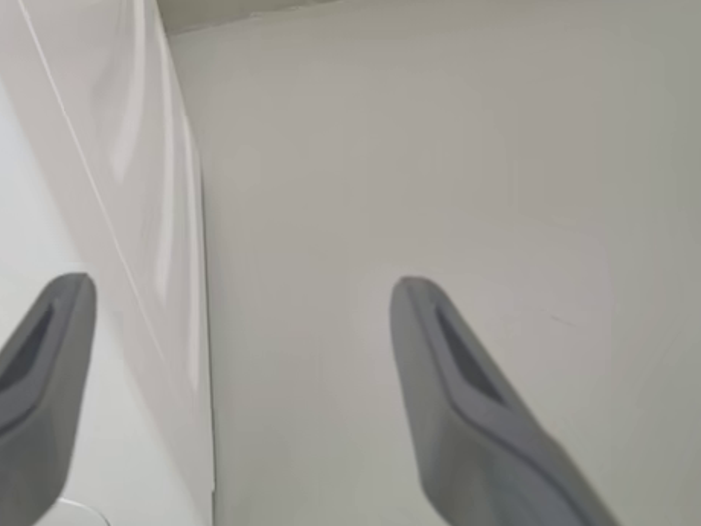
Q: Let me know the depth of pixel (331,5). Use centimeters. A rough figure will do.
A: 92
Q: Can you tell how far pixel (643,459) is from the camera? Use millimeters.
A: 501
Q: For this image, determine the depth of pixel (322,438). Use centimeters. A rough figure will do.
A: 53
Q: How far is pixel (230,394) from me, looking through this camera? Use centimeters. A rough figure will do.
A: 56
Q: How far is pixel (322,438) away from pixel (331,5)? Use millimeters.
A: 597
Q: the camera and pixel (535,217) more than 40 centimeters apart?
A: yes
